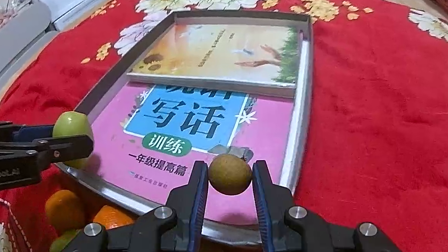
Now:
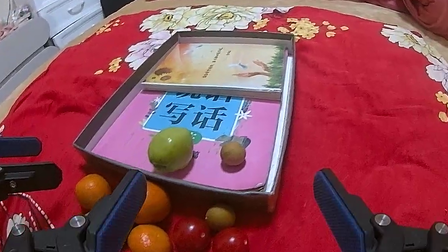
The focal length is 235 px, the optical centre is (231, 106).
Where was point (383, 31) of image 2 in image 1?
[411, 16]
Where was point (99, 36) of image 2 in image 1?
[93, 20]
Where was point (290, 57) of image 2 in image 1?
[305, 42]
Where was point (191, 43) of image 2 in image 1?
[189, 25]
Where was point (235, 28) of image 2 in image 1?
[241, 6]
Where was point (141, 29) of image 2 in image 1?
[137, 10]
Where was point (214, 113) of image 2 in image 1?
[209, 114]
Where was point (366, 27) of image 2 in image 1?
[392, 11]
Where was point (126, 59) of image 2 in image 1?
[116, 45]
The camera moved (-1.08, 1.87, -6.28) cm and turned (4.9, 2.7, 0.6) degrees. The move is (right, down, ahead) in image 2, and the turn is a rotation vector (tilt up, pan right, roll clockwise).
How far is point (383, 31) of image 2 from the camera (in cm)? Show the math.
In image 1: (411, 16)
Lens distortion: too large to triangulate
Estimated depth ≈ 39.7 cm
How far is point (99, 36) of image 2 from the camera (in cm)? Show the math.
In image 1: (93, 20)
Lens distortion: too large to triangulate
Estimated depth ≈ 55.2 cm
